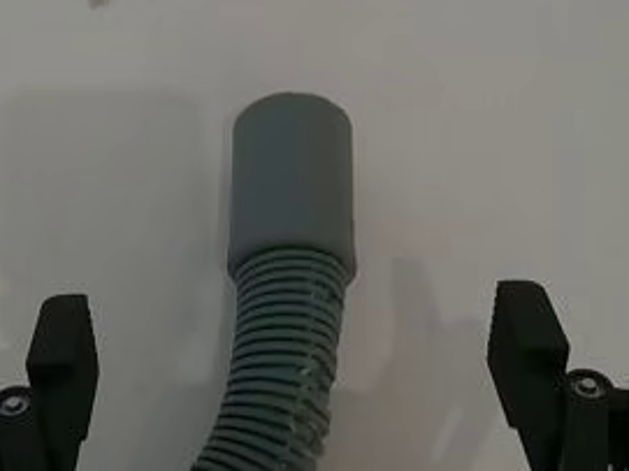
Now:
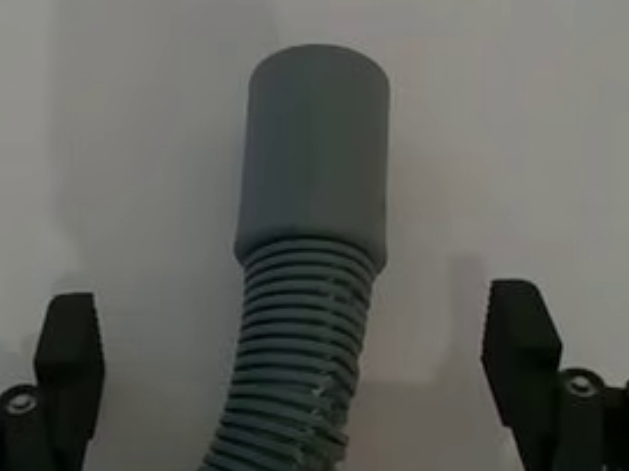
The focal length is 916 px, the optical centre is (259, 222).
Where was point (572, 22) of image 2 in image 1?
[492, 78]
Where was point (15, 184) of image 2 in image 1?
[25, 218]
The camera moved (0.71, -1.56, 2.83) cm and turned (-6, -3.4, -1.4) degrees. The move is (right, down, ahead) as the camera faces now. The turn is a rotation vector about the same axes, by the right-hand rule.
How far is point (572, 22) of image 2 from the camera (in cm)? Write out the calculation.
In image 1: (492, 78)
Lens distortion: small
With the camera's turn undone = (492, 78) rotated by (6, 3.4, 1.4) degrees = (562, -19)
Parallax in y = -19 − 22 = -41 px
Pixels from centre = -19 − 222 = -241 px
Depth = (focal length × move down − pixels from centre × move ahead) ÷ parallax = (916 × (-1.56) − (-241) × 2.83) ÷ (-41) = (-1428.96 − (-682.03)) ÷ (-41) = -746.93 ÷ (-41) = 18.2 cm
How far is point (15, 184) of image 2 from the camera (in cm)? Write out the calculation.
In image 1: (25, 218)
Lens distortion: small
With the camera's turn undone = (25, 218) rotated by (6, 3.4, 1.4) degrees = (82, 117)
Parallax in x = 82 − 15 = 67 px
Pixels from centre = 82 − 259 = -177 px
Depth = (focal length × move right − pixels from centre × move ahead) ÷ parallax = (916 × 0.71 − (-177) × 2.83) ÷ 67 = (650.36 − (-500.91)) ÷ 67 = 1151.27 ÷ 67 = 17.2 cm
